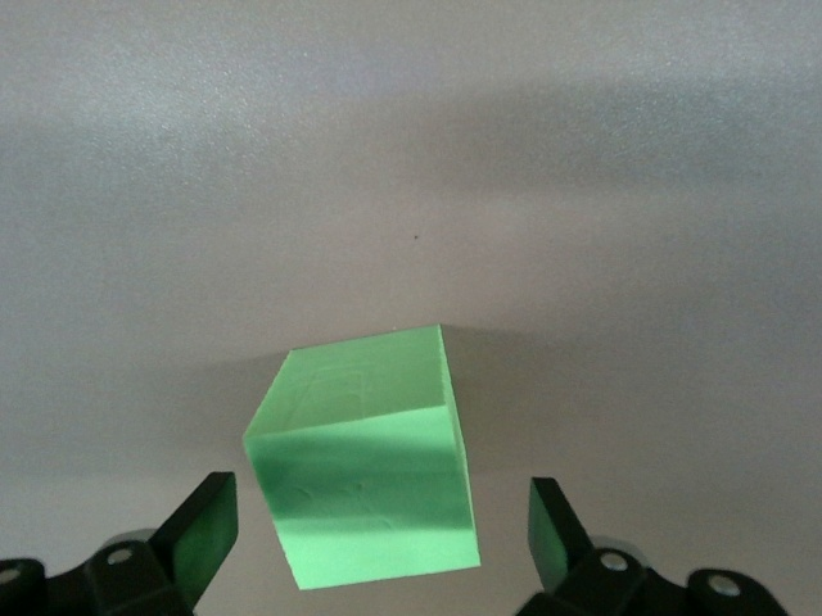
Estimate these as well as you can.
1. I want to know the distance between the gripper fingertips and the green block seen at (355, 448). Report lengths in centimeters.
3.2 centimeters
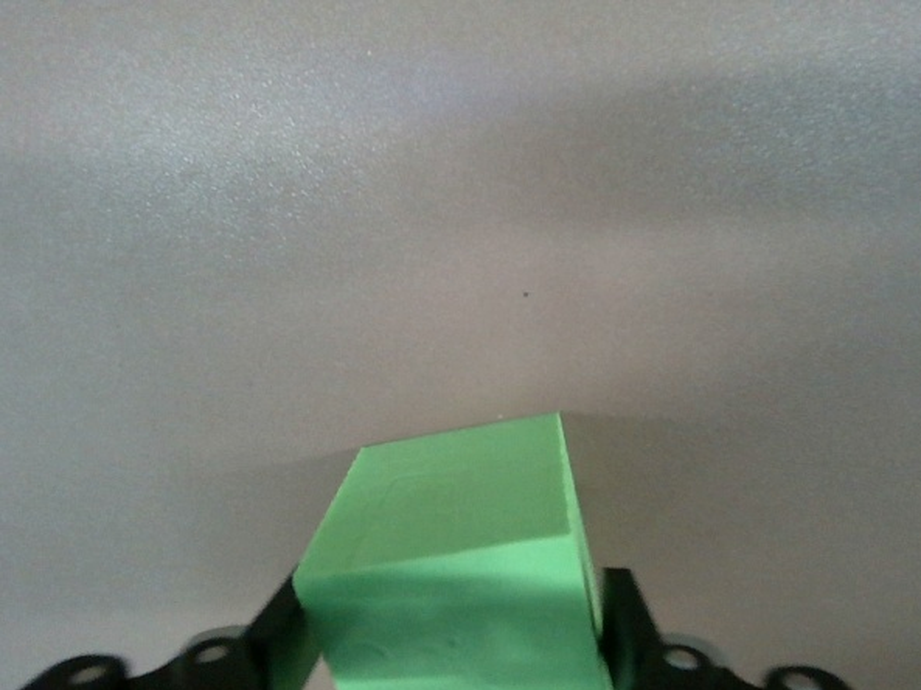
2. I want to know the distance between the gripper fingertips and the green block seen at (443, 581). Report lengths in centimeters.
4.6 centimeters
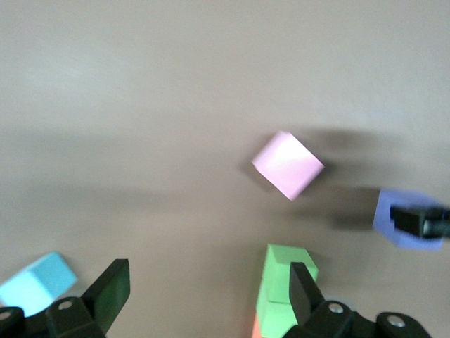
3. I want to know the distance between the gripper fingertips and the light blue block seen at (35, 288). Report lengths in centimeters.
34.6 centimeters
